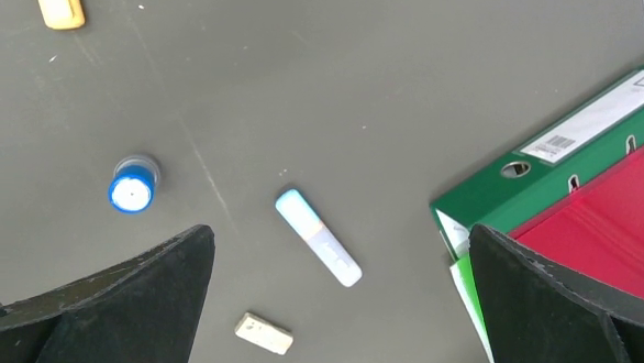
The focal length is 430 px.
### Is the green binder on the gripper's right or left side?
For the green binder, it's right.

### Please report the distance between the lens and the green binder.
Maybe 428 millimeters.

